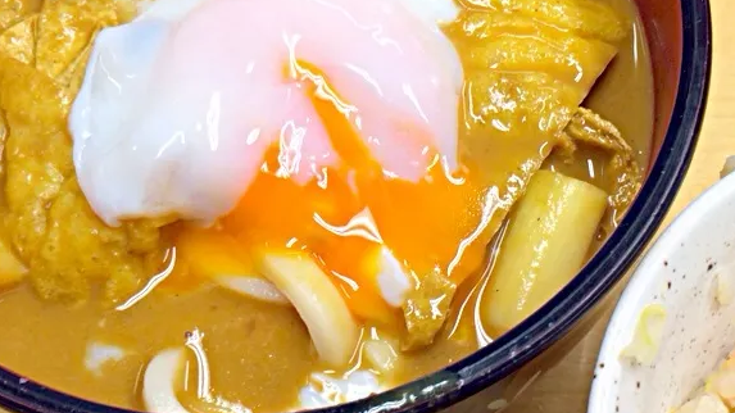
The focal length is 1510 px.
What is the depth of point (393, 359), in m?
0.274
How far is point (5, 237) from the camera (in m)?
0.277
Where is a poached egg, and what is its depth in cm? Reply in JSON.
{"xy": [293, 105], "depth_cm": 27.9}
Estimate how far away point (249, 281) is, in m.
0.277
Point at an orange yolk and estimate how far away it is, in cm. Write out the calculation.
Location: (346, 212)
Endpoints: (185, 227), (482, 214)
Apparent size = sqrt((482 - 185)^2 + (227 - 214)^2) = 297 px
Real size: about 5.5 cm
Depth = focal length * real size / apparent size = 1510 * 5.5 / 297 = 28.0 cm
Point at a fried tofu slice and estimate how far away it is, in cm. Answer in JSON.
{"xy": [516, 99], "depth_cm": 28.1}
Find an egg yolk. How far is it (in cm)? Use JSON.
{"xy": [352, 163], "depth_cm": 27.9}
